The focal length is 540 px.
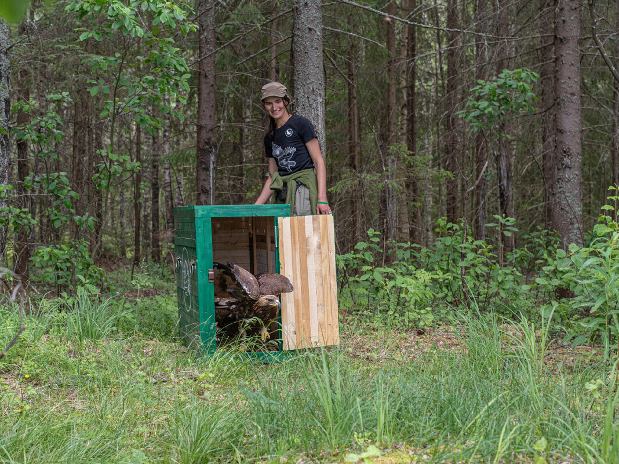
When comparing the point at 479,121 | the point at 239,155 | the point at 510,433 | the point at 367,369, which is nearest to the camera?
the point at 510,433

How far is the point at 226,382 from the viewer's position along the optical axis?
143 inches

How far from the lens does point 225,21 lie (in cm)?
978

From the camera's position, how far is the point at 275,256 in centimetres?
452

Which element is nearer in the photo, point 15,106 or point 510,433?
point 510,433

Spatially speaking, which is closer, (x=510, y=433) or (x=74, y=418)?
(x=510, y=433)

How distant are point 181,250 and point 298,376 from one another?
72.3 inches

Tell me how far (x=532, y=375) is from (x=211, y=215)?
2.47m

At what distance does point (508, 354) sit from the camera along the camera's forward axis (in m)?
3.44

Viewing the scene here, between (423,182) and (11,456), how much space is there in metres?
10.00

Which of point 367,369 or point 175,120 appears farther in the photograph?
point 175,120

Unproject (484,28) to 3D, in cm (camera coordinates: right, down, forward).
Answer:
(261, -304, 801)

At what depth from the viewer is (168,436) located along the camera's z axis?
107 inches

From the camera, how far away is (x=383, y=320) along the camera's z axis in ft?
17.7

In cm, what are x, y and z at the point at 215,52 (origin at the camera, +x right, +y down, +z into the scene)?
(-133, -254, 763)

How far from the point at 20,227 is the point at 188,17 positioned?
14.8 ft

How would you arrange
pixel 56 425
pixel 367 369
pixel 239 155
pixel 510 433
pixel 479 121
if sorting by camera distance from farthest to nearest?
pixel 239 155, pixel 479 121, pixel 367 369, pixel 56 425, pixel 510 433

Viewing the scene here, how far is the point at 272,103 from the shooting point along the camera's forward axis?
451cm

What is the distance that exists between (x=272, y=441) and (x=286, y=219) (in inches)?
81.0

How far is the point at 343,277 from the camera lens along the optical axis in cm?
650

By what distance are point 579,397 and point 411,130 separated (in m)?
9.91

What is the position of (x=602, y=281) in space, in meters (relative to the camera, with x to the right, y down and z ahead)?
(2.08, 0.35, 3.80)

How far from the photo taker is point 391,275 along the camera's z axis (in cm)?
666
